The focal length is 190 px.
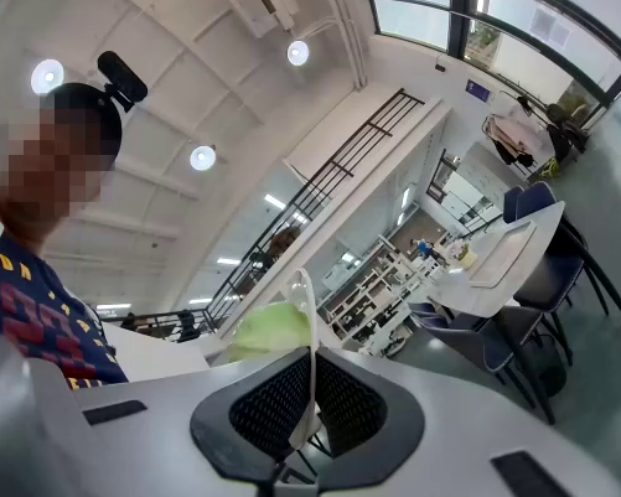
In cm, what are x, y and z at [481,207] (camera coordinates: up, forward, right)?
(130.3, 442.0, 510.6)

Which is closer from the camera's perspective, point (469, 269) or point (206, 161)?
point (469, 269)

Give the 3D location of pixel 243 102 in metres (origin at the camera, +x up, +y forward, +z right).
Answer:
(3.763, 4.032, -1.706)

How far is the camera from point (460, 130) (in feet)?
10.759

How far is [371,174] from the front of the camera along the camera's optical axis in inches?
137.85

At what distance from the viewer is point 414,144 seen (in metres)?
3.254

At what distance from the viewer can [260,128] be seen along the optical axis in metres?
4.812

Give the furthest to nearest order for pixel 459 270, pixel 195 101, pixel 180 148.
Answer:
pixel 180 148, pixel 195 101, pixel 459 270

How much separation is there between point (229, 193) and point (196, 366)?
4.318 metres

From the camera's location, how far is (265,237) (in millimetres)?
4871

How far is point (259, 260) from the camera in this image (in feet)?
15.116

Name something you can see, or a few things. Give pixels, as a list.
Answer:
- cabbage [268,327]

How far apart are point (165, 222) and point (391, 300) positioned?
256.92 inches

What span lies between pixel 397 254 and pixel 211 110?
17.456 feet

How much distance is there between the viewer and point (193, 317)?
15.150 feet

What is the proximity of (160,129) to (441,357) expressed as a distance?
6623mm

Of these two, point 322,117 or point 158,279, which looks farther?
point 158,279

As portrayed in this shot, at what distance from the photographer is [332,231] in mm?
3666
